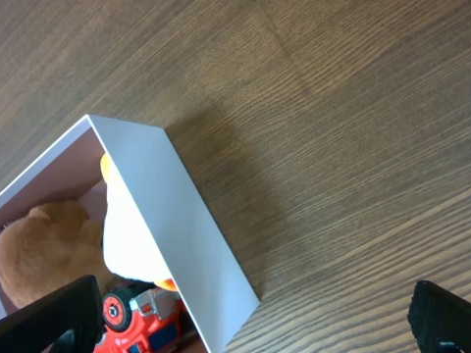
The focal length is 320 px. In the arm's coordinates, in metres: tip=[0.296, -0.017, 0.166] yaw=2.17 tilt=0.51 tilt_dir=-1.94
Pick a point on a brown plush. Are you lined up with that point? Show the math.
Brown plush: at (49, 249)
Spot straight below the gripper: (326, 214)
Offset right in the image ~ -0.236 m
Offset up in the image ~ -0.035 m
Image right, in the arm's axes = (cos(yaw), sin(yaw)) = (cos(2.17), sin(2.17)) = (-0.564, 0.826)
Image up, in the arm's axes = (-sin(yaw), cos(yaw)) = (-0.826, -0.564)
Move = offset right * image right + offset up * image up = -0.236 * (-0.564, 0.826) + (-0.035) * (-0.826, -0.564) = (0.162, -0.175) m
New position = tip + move = (0.296, -0.017) + (0.162, -0.175) = (0.458, -0.192) m
Distance to move = sqrt(0.162**2 + (-0.175)**2) = 0.238 m
Lined up (within 0.02 m)? 0.238 >= 0.02, so no
